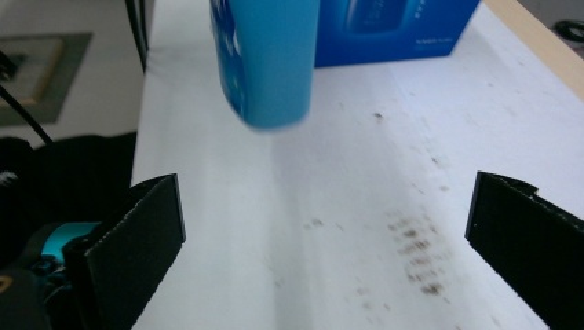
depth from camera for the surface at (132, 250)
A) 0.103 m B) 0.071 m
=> B
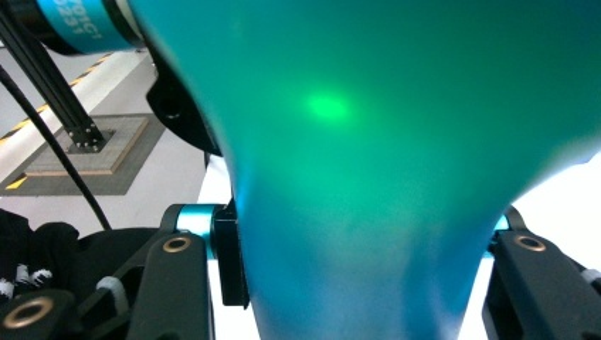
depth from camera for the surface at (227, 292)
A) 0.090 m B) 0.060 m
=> A
